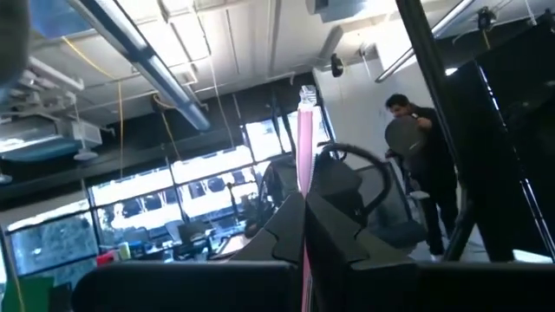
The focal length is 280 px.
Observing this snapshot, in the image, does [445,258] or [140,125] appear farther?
[140,125]

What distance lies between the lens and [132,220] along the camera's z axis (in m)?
4.235

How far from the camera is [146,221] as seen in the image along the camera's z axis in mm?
4234

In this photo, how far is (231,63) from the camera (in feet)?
12.197

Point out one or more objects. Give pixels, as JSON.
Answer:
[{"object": "pink utensil", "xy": [305, 142]}]

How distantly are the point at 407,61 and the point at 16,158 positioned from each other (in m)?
5.715

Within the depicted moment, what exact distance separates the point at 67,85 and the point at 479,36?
18.137 ft

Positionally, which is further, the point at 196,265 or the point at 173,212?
the point at 173,212

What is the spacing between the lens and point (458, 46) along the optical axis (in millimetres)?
4066

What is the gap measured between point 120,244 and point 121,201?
2.225ft

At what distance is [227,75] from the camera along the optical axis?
3.962 meters

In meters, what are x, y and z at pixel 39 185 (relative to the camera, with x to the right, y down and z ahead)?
(-3.667, 0.402, 4.238)

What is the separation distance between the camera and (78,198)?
168.40 inches

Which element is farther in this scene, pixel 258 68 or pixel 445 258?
pixel 258 68

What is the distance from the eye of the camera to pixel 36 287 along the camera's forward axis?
12.976ft

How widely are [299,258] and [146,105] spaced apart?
4692mm

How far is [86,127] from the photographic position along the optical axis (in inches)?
160.18

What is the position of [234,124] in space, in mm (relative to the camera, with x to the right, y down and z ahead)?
(-715, -546, 4468)
